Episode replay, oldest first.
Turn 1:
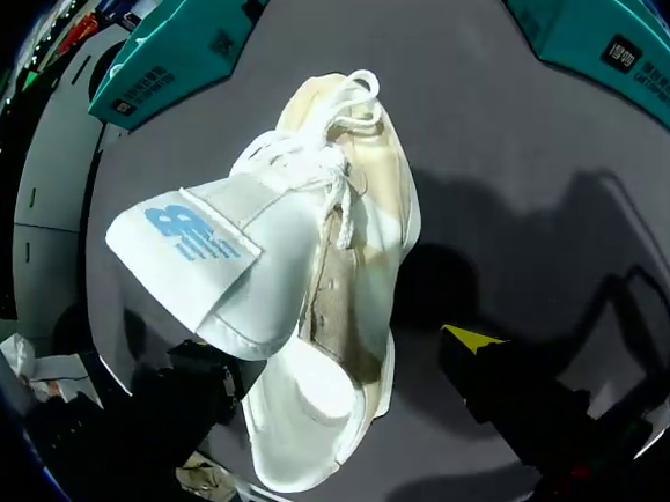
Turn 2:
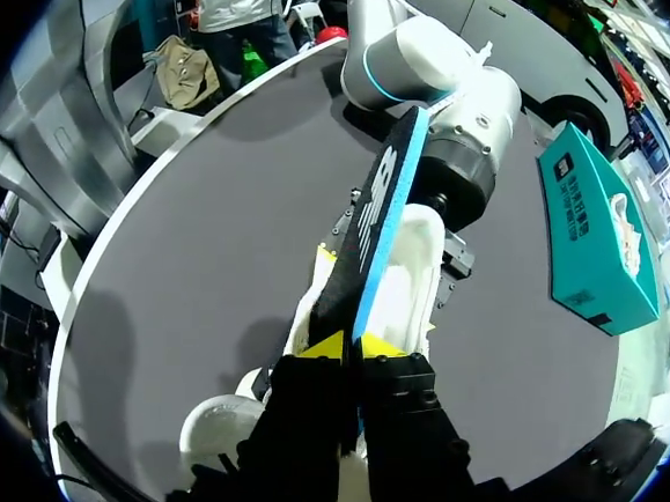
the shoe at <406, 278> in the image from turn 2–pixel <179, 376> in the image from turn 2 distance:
23.9 cm
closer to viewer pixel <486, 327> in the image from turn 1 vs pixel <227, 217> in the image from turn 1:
pixel <227, 217> in the image from turn 1
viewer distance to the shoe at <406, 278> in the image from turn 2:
15.7 cm
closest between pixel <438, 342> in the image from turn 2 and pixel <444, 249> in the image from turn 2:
pixel <444, 249> in the image from turn 2
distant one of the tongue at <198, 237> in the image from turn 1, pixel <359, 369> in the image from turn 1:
pixel <359, 369> in the image from turn 1
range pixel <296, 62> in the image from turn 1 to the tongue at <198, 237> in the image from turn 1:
28.0 cm
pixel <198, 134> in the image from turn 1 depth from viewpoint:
27.1 cm
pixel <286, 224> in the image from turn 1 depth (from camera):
7.7 cm
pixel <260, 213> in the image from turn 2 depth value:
27.5 cm
